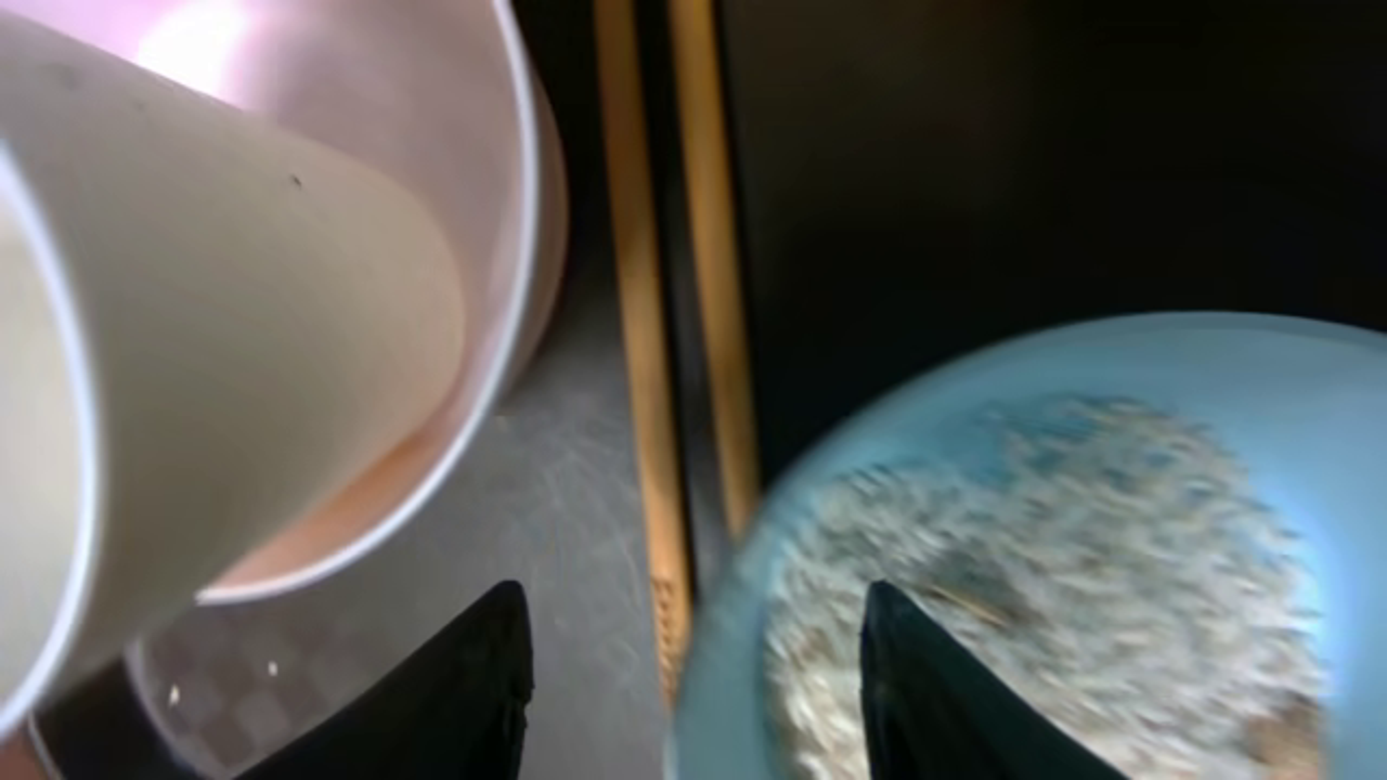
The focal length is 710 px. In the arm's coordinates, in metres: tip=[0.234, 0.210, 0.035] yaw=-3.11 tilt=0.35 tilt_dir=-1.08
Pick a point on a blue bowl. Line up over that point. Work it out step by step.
Blue bowl: at (1249, 397)
Where the gripper would land: (723, 537)
Offset right in the picture ≈ 0.088 m
Offset up in the picture ≈ 0.031 m
Picture right, in the arm's axes = (cos(yaw), sin(yaw)) = (cos(-3.11), sin(-3.11)) = (-1.000, -0.032)
Picture up, in the arm's axes = (-sin(yaw), cos(yaw)) = (0.032, -1.000)
Move = offset right × picture right + offset up × picture up = 0.088 × (-1.000, -0.032) + 0.031 × (0.032, -1.000) = (-0.087, -0.034) m
Goal = tip + move = (0.234, 0.210) + (-0.087, -0.034) = (0.147, 0.176) m
Length of the move = √((-0.087)² + (-0.034)²) = 0.093 m
Lined up before the move (within 0.02 m)? 0.093 ≥ 0.02, so no
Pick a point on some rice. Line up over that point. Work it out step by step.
Rice: at (1086, 542)
Where the gripper would land: (723, 537)
Offset right in the picture ≈ 0.065 m
Offset up in the picture ≈ 0.003 m
Picture right, in the arm's axes = (cos(yaw), sin(yaw)) = (cos(-3.11), sin(-3.11)) = (-1.000, -0.032)
Picture up, in the arm's axes = (-sin(yaw), cos(yaw)) = (0.032, -1.000)
Move = offset right × picture right + offset up × picture up = 0.065 × (-1.000, -0.032) + 0.003 × (0.032, -1.000) = (-0.065, -0.005) m
Goal = tip + move = (0.234, 0.210) + (-0.065, -0.005) = (0.169, 0.205) m
Length of the move = √((-0.065)² + (-0.005)²) = 0.065 m
Lined up before the move (within 0.02 m)? 0.065 ≥ 0.02, so no
